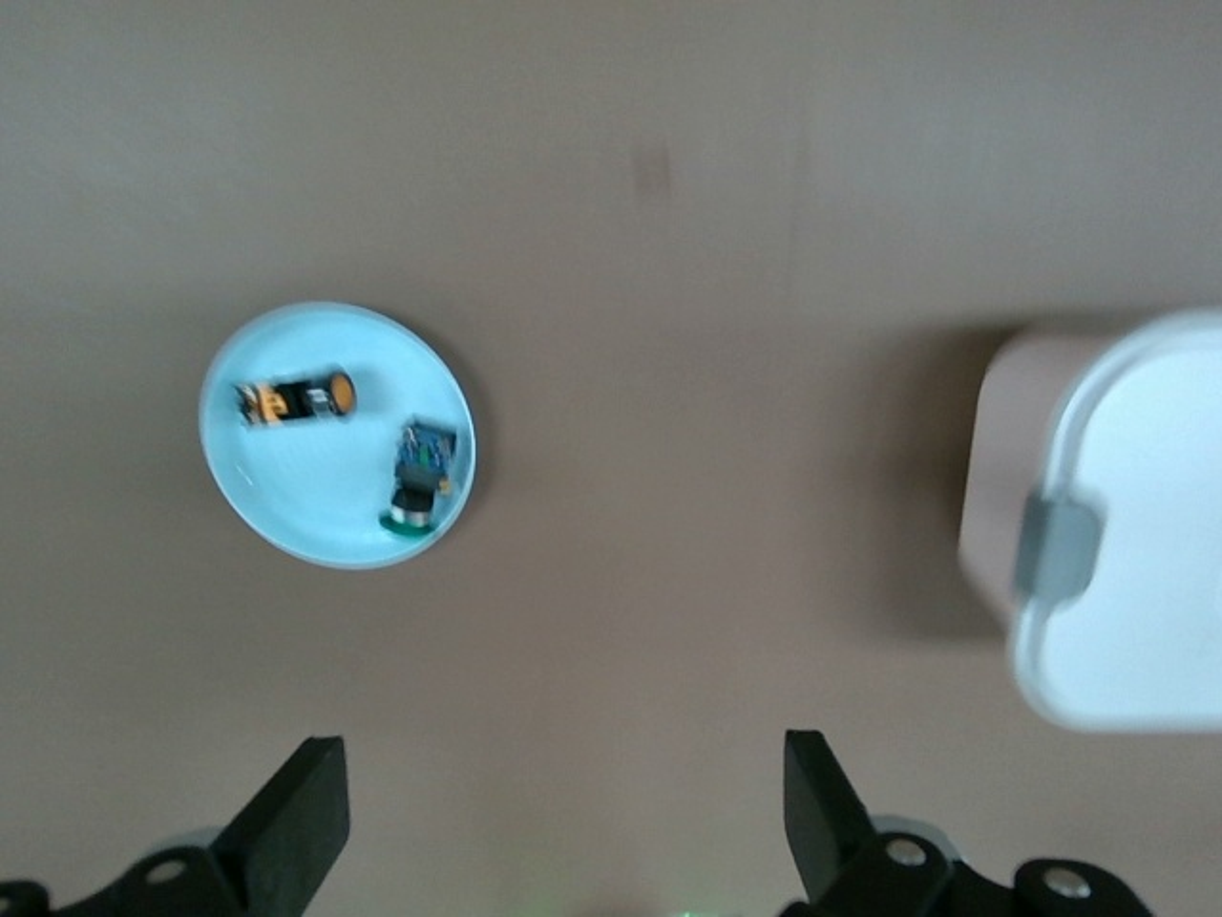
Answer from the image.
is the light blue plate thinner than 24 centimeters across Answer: Yes.
